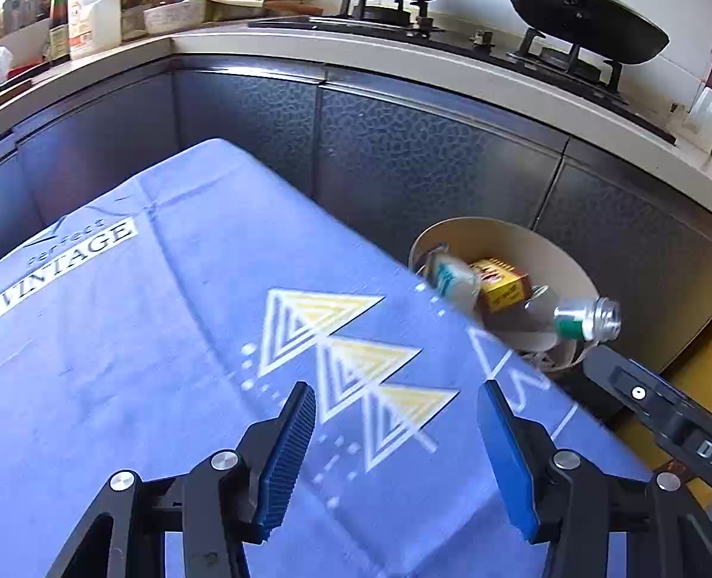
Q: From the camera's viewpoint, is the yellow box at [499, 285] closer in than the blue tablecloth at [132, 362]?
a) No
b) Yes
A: a) No
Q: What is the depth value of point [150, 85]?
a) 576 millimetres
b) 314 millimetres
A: a) 576 millimetres
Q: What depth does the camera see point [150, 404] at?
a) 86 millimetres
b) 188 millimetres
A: b) 188 millimetres
